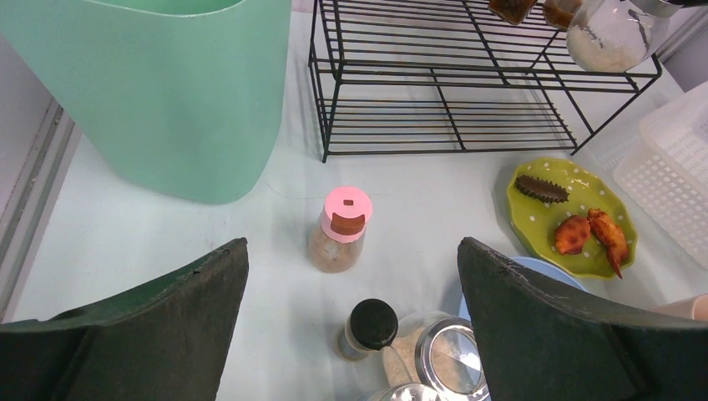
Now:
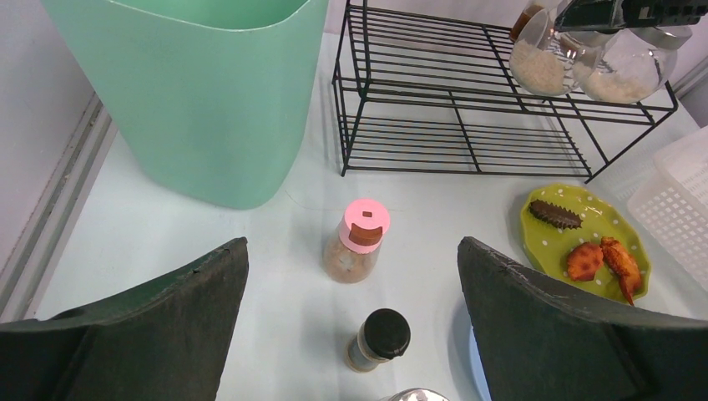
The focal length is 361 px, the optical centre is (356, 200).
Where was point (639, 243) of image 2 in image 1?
[626, 213]
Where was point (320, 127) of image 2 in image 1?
[298, 113]
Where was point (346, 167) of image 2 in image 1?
[327, 153]
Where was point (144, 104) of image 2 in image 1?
[102, 101]
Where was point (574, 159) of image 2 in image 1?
[560, 131]
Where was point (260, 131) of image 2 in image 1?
[229, 123]
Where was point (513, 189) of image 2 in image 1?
[498, 165]
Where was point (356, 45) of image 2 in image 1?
[328, 24]
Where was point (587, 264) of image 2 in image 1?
[575, 237]
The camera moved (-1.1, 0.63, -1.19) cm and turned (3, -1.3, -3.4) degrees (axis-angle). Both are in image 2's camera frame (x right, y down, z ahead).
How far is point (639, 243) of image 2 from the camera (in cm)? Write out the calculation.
In image 1: (626, 213)
Lens distortion: small
Without the rotation = (626, 213) rotated by (-3, 1.3, 3.4) degrees = (638, 249)
Disparity in y = 249 - 243 = 6 px, too small to triangulate
Estimated depth ≈ 52.3 cm
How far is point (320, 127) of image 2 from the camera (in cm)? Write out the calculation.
In image 1: (298, 113)
Lens distortion: small
Without the rotation = (298, 113) rotated by (-3, 1.3, 3.4) degrees = (312, 130)
Disparity in x = 312 - 320 = -8 px, too small to triangulate
Estimated depth ≈ 55.4 cm
